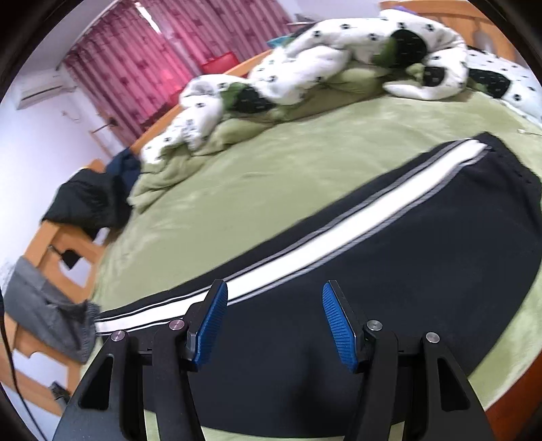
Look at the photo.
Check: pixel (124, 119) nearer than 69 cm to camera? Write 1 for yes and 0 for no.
0
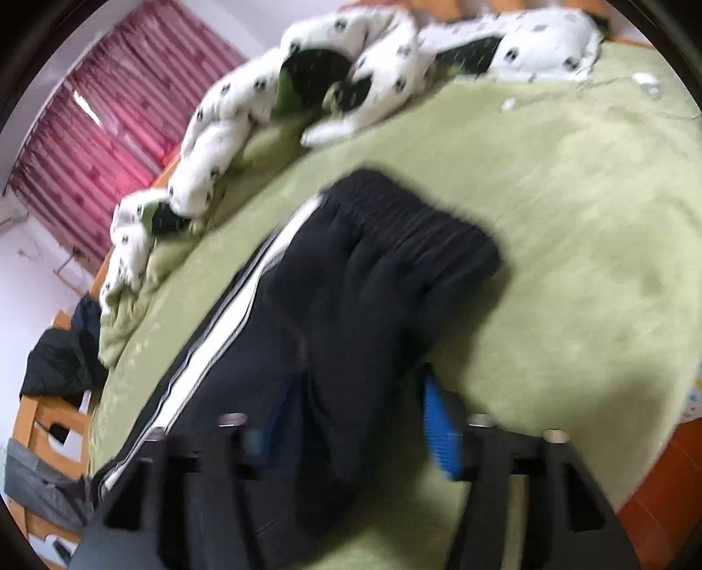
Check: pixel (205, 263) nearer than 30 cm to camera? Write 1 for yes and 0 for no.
0
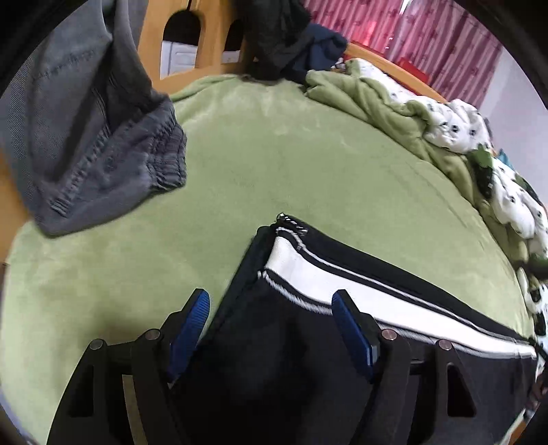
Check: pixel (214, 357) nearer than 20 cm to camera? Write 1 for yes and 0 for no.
1
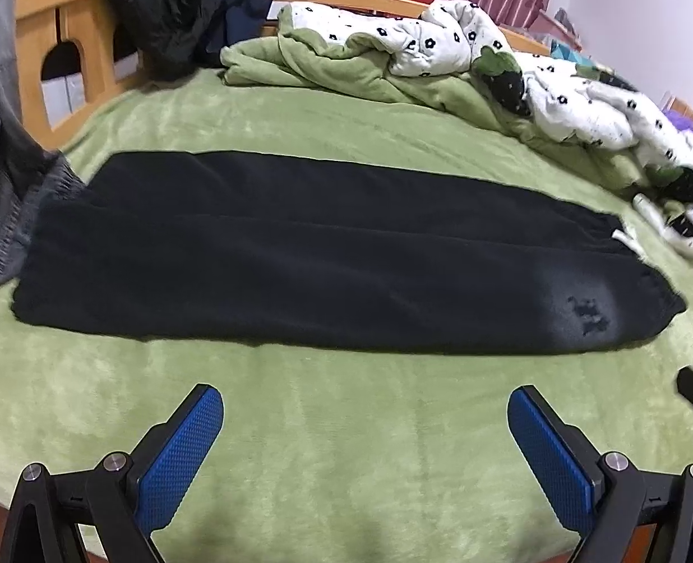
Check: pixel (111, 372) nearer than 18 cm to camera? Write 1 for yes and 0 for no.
0
